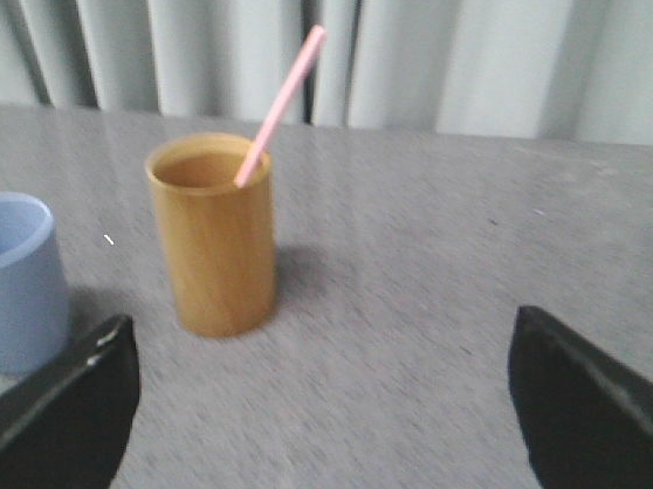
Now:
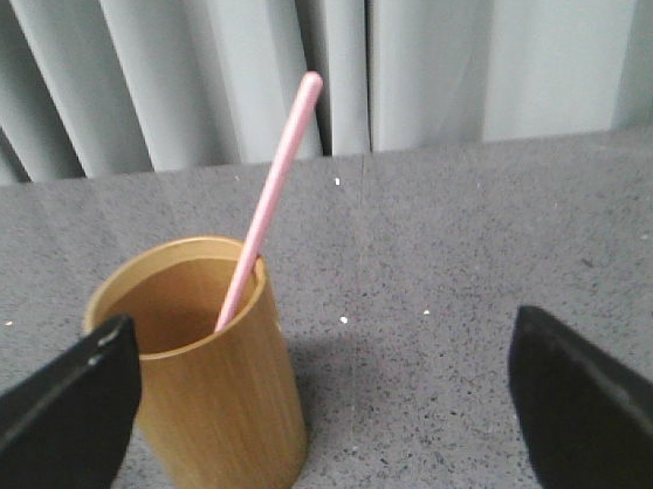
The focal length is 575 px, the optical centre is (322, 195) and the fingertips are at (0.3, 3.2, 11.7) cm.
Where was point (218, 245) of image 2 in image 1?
[234, 141]
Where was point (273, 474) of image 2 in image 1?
[251, 307]
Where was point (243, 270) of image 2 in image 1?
[255, 157]
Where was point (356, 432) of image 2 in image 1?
[309, 299]
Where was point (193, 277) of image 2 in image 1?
[213, 164]
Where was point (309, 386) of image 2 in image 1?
[278, 271]
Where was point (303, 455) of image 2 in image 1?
[271, 305]
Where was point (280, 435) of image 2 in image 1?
[261, 282]
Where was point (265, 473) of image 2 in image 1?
[247, 303]
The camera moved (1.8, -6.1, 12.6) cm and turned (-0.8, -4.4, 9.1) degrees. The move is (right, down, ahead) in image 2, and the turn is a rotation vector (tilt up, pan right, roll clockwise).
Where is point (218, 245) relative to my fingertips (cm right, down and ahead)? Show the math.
Match in image 1: (234, 141)
Lens distortion: small
With the camera's turn undone = (234, 141) rotated by (0.8, 4.4, -9.1) degrees = (271, 144)
Shift in y = 144 − 245 = -101 px
Pixels from centre = 144 − 195 = -51 px
Depth = (focal length × move down − pixels from centre × move ahead) / shift = (575 × (-6.1) − (-51) × 12.6) / (-101) = (-3507.5 − (-642.6)) / (-101) = -2864.9 / (-101) = 28.4 cm
Right of the camera = (x − centre x) × depth / focal length = (218 − 322) × 28.4 / 575 = -5.1 cm
Down from the camera = (y − centre y) × depth / focal length = (245 − 195) × 28.4 / 575 = 2.5 cm
Offset = (right, down, depth) − fingertips = (-5.1, 2.5, 28.4) − (0.3, 3.2, 11.7) = (-5.4, -0.7, 16.7) cm
Between the fingers? no
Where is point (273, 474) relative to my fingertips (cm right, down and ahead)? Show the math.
Match in image 1: (251, 307)
Lens distortion: small
With the camera's turn undone = (251, 307) rotated by (0.8, 4.4, -9.1) degrees = (313, 304)
Shift in y = 304 − 474 = -170 px
Pixels from centre = 304 − 195 = 109 px
Depth = (focal length × move down − pixels from centre × move ahead) / shift = (575 × (-6.1) − 109 × 12.6) / (-170) = (-3507.5 − 1373.4) / (-170) = -4880.9 / (-170) = 28.7 cm
Right of the camera = (x − centre x) × depth / focal length = (273 − 322) × 28.7 / 575 = -2.4 cm
Down from the camera = (y − centre y) × depth / focal length = (474 − 195) × 28.7 / 575 = 13.9 cm
Offset = (right, down, depth) − fingertips = (-2.4, 13.9, 28.7) − (0.3, 3.2, 11.7) = (-2.7, 10.7, 17.0) cm
Between the fingers? no
